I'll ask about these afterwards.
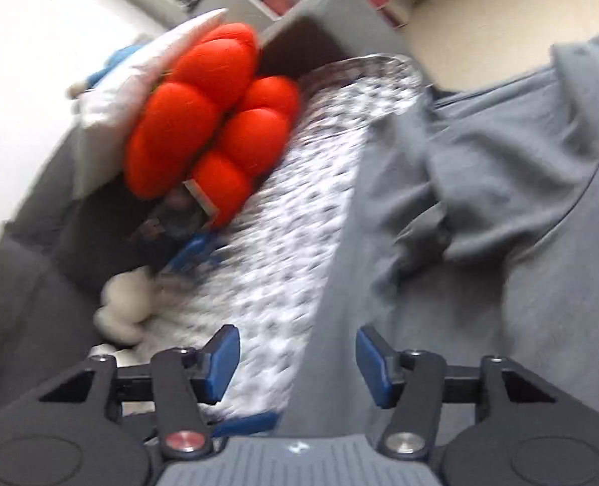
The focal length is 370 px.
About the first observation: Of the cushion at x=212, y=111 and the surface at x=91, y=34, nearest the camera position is the cushion at x=212, y=111.
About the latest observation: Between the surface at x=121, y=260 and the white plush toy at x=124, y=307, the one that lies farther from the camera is the surface at x=121, y=260.
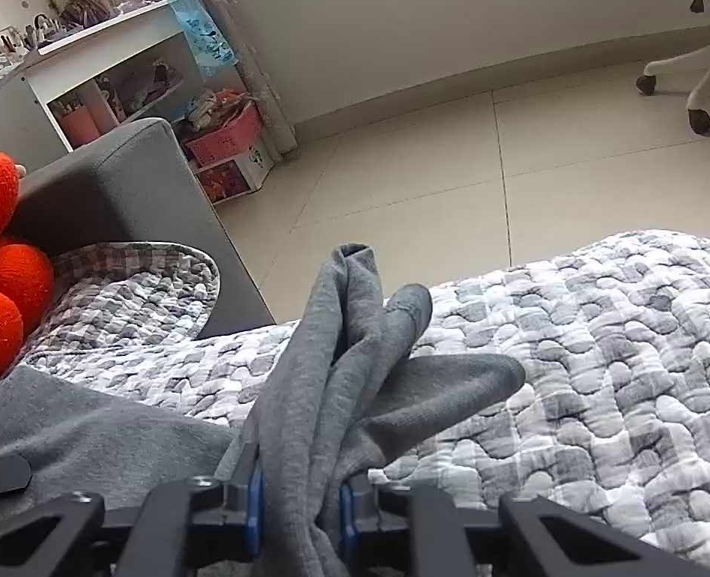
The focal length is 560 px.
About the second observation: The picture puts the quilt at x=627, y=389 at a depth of 227 mm.
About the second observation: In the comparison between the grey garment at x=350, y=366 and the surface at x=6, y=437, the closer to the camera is the grey garment at x=350, y=366.
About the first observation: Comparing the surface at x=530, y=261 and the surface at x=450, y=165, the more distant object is the surface at x=450, y=165.
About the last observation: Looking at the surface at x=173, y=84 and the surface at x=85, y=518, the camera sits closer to the surface at x=85, y=518.
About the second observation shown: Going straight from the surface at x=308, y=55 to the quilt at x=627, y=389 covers 1977 mm.
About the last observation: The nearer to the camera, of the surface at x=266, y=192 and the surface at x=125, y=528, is the surface at x=125, y=528.
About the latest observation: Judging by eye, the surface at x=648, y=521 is 176 mm from the camera.
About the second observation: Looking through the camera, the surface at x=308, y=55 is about 1957 mm away.
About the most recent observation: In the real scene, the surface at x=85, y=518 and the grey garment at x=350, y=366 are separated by 86 mm, point to point.
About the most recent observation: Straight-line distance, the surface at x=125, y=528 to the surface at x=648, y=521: 185 mm.
